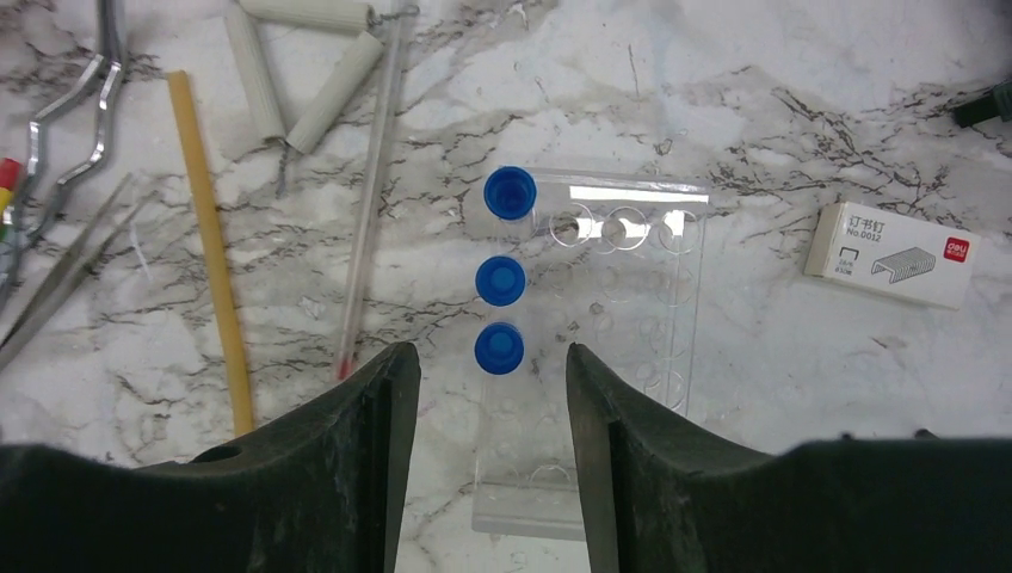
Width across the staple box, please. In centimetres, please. 3
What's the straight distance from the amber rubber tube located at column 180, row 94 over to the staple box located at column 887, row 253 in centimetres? 29
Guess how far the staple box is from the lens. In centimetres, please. 20
